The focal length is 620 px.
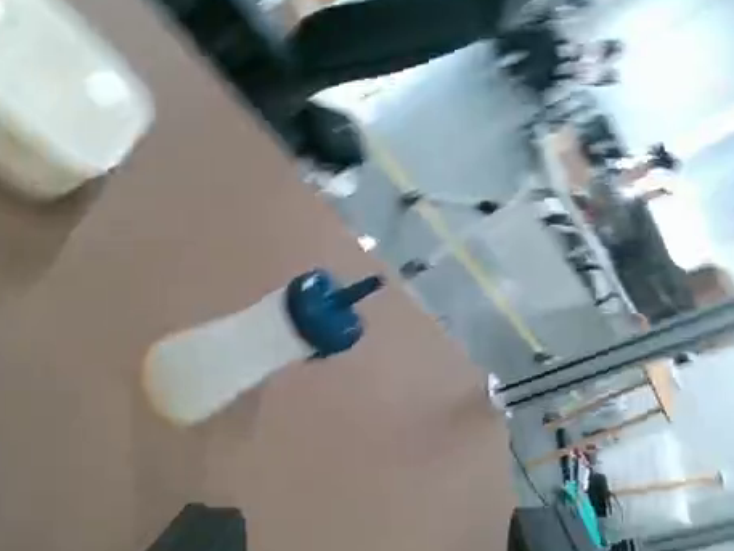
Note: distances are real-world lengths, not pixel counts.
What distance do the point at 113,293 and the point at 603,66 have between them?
6.848 m

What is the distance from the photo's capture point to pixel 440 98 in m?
4.138

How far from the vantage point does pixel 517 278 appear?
2788 millimetres

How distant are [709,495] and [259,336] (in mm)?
3675

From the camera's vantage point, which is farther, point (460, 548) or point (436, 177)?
point (436, 177)

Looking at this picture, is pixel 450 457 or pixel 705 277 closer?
pixel 450 457

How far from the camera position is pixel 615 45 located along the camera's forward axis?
6.459 m

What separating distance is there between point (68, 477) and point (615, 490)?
148.59 inches

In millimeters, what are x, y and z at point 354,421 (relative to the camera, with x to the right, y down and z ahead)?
(-13, 156, 658)

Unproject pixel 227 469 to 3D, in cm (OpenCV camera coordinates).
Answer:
(-11.0, 15.5, 49.5)

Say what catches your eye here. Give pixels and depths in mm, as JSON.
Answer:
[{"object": "bottle", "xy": [238, 354], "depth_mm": 432}]

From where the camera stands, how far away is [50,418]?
15.84 inches

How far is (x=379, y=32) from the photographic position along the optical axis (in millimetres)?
1239

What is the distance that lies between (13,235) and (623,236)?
260.7 cm

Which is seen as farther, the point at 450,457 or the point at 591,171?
the point at 591,171

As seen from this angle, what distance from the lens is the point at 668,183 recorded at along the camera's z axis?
5.365 m

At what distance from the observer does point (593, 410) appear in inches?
132.36

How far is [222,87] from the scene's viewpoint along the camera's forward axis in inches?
28.65
